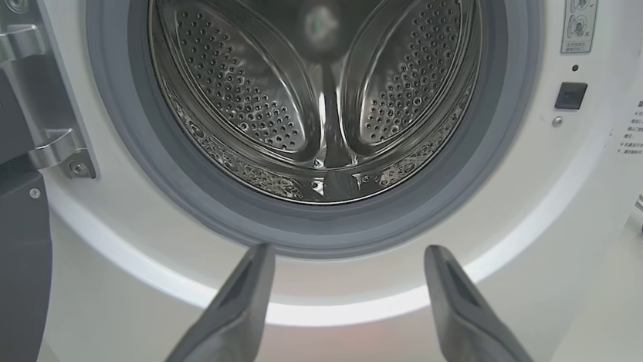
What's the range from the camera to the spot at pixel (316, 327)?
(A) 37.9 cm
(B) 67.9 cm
A
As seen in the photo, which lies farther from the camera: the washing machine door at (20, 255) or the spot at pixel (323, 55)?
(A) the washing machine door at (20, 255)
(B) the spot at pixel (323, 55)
B
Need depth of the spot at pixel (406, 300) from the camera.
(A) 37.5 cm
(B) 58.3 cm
A
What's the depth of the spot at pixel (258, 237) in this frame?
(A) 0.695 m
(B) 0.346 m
B
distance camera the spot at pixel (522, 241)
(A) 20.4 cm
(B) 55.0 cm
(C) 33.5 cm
C
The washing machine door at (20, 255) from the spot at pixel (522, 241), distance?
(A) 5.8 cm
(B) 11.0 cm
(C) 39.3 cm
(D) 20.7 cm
C
